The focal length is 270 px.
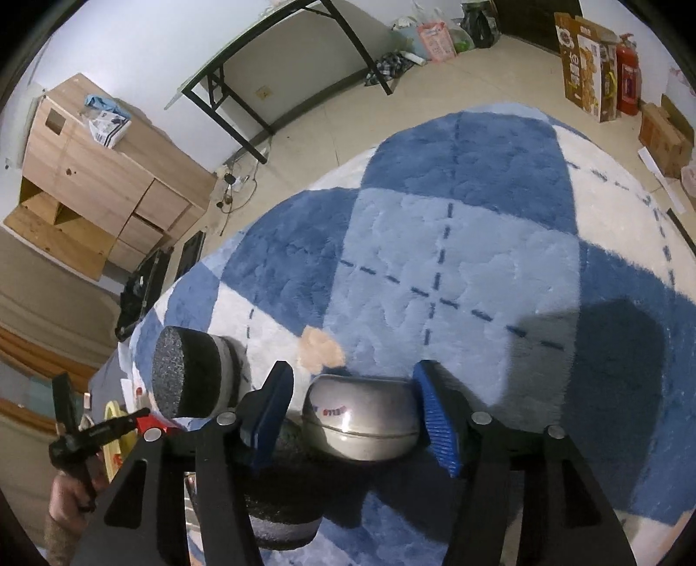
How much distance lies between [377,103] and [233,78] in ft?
3.025

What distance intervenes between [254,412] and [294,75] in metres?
1.813

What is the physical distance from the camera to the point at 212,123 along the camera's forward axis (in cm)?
134.2

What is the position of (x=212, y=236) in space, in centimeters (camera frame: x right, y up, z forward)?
(-78.7, 32.0, 132.5)

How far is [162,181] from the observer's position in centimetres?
122.1

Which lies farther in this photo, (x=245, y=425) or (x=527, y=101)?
(x=527, y=101)

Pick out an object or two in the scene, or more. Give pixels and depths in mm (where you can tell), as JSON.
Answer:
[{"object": "plush blanket", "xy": [456, 244]}, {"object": "silver metal bowl", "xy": [363, 419], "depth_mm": 90}]

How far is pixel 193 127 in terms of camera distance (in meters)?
1.309

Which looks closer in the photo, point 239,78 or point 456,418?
point 456,418

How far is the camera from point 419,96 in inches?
38.12

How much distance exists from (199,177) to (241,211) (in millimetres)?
705

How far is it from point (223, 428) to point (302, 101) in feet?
6.096

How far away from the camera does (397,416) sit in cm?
9.2

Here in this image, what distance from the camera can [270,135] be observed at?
1.509 metres

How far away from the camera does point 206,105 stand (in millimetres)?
967

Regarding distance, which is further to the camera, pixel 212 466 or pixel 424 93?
pixel 424 93

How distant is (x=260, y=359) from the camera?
187 millimetres

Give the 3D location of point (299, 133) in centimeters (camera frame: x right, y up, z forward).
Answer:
(-30.4, 91.6, 131.4)
